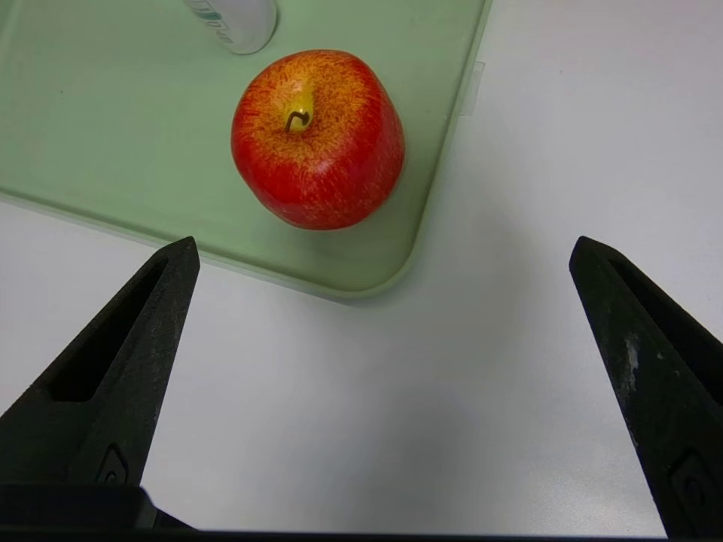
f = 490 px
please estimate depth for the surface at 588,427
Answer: around 21.6cm
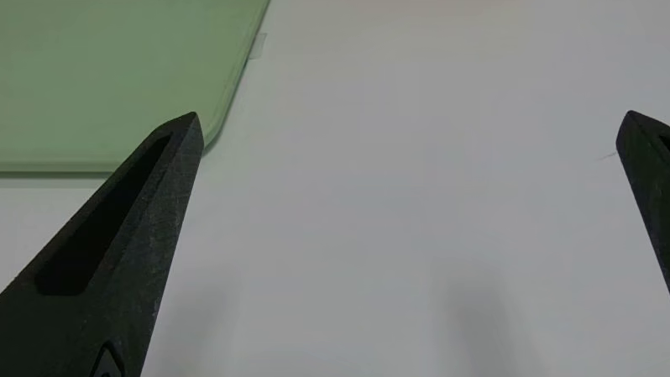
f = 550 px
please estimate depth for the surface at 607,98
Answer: around 28.8cm
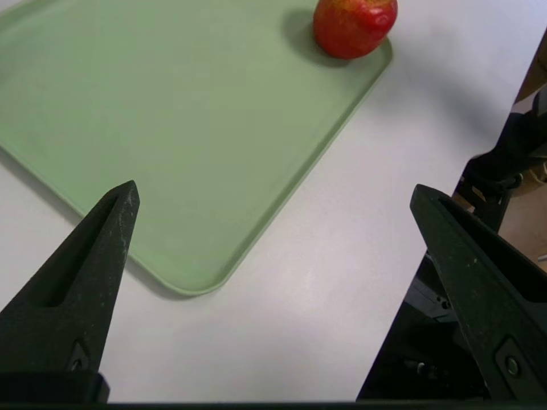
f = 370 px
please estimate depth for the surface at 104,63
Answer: around 30.2cm
